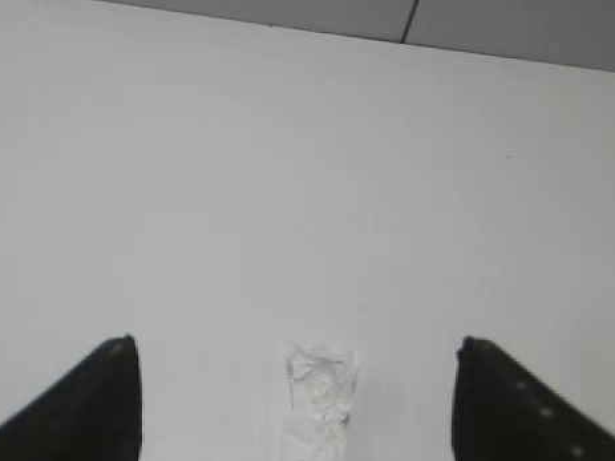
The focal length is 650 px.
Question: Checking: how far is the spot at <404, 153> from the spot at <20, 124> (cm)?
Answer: 30.2

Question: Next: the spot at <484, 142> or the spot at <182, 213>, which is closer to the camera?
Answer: spot at <182, 213>

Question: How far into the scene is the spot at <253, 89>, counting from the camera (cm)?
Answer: 55.1

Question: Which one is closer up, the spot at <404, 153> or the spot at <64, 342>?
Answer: spot at <64, 342>

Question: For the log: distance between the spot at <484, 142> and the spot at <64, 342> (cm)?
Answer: 36.2

